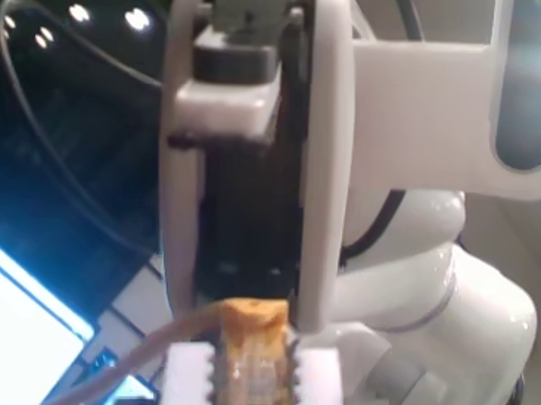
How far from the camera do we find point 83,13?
3.320 m

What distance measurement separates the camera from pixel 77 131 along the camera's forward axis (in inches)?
133.49

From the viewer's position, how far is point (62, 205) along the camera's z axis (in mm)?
3242

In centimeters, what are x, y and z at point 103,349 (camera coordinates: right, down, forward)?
(-45.1, 39.8, 246.1)

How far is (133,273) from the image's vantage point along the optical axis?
107.71 inches

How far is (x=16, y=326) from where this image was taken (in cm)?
217.5

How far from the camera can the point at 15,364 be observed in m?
2.183

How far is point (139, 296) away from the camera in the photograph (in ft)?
8.708

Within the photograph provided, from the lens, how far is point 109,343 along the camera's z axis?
99.23 inches

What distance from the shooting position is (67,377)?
7.567 feet

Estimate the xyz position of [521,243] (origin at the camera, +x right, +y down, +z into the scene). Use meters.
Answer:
(1.037, 0.170, 3.740)
